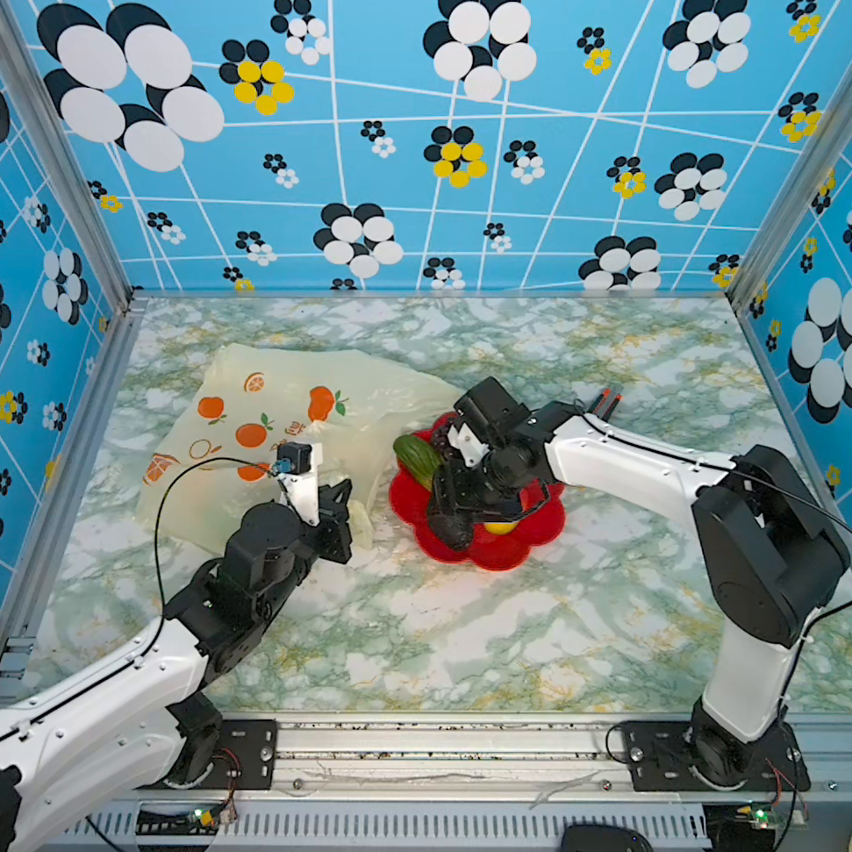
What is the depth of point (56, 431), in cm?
106.2
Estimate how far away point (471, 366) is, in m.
1.126
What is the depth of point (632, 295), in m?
1.262
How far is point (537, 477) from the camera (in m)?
0.695
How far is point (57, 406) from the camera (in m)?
1.063
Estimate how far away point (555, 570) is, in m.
0.895
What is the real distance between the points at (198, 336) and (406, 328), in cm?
37.8
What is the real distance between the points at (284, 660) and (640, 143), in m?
0.924
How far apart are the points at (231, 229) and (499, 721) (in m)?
0.880
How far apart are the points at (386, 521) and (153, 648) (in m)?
0.430
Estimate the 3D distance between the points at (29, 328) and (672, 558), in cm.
99.0
